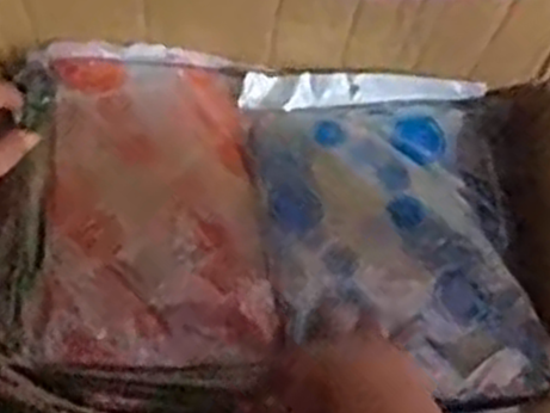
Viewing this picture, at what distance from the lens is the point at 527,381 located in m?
0.743

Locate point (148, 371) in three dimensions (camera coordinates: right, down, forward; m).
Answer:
(-0.097, 0.127, 0.721)

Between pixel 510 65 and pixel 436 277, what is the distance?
0.595 ft

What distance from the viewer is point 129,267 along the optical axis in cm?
75.3

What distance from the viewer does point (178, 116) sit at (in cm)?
81.4

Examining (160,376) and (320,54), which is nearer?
(160,376)

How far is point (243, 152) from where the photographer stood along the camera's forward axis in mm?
808

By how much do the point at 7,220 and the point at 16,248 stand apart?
0.035m

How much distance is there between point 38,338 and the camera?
710mm

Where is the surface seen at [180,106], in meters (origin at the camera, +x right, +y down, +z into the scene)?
(-0.081, -0.085, 0.817)

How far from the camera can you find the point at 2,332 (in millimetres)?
711

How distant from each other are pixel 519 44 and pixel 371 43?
0.117 metres

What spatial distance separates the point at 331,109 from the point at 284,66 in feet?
0.182

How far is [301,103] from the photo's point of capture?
0.843m

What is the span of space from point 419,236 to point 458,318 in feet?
0.245

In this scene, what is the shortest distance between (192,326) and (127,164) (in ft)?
0.505

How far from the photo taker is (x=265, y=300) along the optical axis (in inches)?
29.78

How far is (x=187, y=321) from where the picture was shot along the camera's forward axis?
74.2 cm

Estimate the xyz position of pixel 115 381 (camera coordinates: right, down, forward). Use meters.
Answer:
(-0.122, 0.133, 0.713)

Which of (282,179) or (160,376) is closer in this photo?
(160,376)
